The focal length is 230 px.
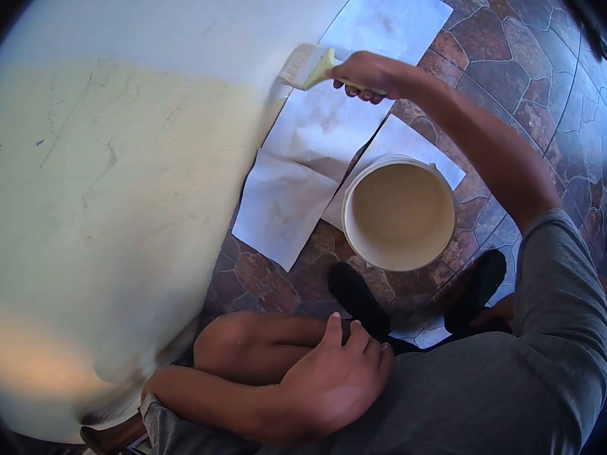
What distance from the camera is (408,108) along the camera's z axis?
16.35 inches

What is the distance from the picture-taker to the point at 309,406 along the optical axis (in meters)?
0.143

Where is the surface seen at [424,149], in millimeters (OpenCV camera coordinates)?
(256, -166, 428)

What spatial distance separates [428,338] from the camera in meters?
0.592

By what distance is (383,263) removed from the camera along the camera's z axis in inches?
14.43

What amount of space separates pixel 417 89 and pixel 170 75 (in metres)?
0.303

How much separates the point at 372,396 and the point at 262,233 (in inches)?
20.90

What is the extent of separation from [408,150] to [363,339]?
1.293 ft

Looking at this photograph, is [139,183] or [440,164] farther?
[440,164]

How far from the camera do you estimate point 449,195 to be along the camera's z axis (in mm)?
286

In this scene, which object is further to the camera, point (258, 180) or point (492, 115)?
point (258, 180)

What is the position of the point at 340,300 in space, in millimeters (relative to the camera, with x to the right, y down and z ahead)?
(106, 208, 634)

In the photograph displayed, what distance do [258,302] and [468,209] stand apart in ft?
2.294

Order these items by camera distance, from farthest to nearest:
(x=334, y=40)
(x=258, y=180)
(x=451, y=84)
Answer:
(x=258, y=180) > (x=334, y=40) > (x=451, y=84)

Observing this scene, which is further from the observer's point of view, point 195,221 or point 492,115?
point 195,221

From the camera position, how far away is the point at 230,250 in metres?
0.723

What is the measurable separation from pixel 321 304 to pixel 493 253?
0.508 m

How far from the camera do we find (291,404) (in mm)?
143

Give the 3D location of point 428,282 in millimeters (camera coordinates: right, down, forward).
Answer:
(325, 141, 530)

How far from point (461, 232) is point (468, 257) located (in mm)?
72

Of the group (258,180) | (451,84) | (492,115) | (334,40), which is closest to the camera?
(492,115)

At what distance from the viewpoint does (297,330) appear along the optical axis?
0.313m

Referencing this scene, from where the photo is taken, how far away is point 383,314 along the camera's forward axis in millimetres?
612
